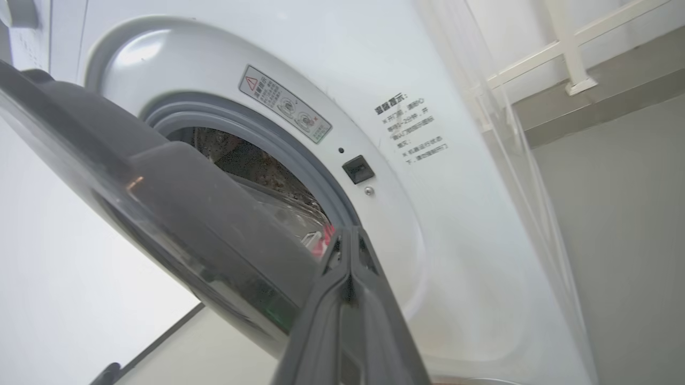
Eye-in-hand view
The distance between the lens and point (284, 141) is 247 mm.
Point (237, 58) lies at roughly 208 mm from the camera.
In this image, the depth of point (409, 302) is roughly 322 mm.
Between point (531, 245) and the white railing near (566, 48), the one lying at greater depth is the white railing near (566, 48).
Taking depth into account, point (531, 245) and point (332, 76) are 191 mm apart.
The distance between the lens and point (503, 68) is 962 mm.
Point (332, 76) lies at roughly 173 mm from the camera.
